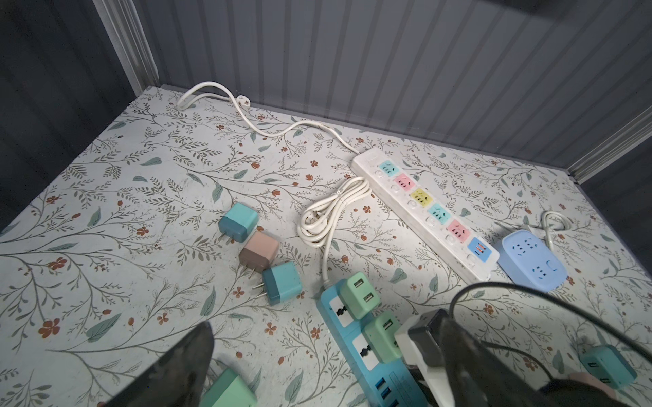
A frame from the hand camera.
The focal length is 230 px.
Is the gripper more to the left than the pale blue rounded-square socket block at (238,221) is?
Nope.
Q: how far are the fingertips from the teal power strip at (390,387)?
Approximately 22.6 centimeters.
For alignment with the plug at (361,298), is a rightward move of the end effector required?
Yep.
left or right to line up w/ the white power strip at (460,246)?
Right.
From where this photo was taken, how far away is the pale blue rounded-square socket block at (238,221)?
Approximately 34.0 centimeters.
